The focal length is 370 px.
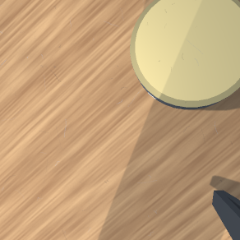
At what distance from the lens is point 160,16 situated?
259mm

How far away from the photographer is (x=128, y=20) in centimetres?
29.7

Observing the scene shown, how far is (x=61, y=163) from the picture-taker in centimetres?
30.0

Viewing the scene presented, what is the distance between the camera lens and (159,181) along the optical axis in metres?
0.29

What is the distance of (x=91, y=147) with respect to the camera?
0.30 metres

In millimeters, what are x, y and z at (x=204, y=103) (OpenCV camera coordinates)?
(57, -11, 256)

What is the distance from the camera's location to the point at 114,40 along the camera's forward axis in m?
0.30

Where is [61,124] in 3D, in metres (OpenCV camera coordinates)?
(-0.049, 0.004, 0.301)

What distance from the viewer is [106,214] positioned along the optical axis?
0.29 m

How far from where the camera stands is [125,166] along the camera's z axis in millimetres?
293

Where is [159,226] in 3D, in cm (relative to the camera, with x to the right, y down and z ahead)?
(3.0, 8.2, 28.8)

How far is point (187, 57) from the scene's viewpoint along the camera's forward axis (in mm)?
256
